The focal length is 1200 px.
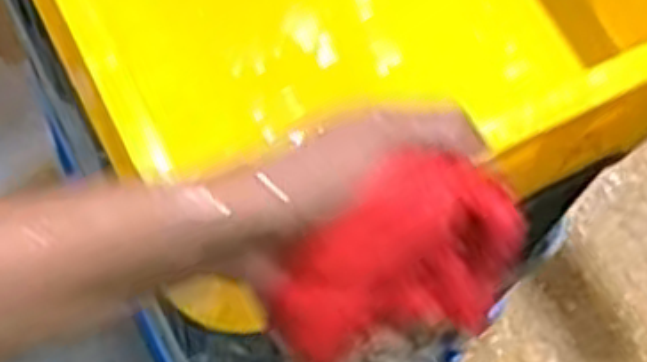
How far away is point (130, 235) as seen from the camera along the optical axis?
44.0 centimetres

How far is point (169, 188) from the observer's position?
0.446 m

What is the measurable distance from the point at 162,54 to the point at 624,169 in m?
0.943

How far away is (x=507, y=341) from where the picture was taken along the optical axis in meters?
1.502

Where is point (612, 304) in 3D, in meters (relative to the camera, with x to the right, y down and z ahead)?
(0.365, 0.156, 1.524)

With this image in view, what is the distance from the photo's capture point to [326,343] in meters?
0.481

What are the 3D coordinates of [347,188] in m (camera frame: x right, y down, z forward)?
(0.009, 0.003, 0.453)

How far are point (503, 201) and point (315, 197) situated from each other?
0.244 feet

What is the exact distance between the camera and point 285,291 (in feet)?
1.562

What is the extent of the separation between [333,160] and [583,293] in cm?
113.3

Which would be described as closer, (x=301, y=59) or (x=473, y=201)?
(x=473, y=201)

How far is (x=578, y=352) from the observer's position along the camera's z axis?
1.504 m

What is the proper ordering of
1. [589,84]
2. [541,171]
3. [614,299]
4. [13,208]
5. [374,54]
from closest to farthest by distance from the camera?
1. [13,208]
2. [589,84]
3. [541,171]
4. [374,54]
5. [614,299]

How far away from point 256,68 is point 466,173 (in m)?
0.361

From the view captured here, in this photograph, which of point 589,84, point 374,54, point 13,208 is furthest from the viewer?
point 374,54

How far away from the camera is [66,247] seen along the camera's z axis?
17.01 inches

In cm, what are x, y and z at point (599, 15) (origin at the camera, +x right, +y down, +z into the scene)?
(19.7, -11.8, 85.1)

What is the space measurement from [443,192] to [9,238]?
0.525 ft

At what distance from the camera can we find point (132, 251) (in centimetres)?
44.1

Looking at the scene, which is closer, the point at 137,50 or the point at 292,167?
the point at 292,167

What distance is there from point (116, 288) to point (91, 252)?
0.019m

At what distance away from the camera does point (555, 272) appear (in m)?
1.537
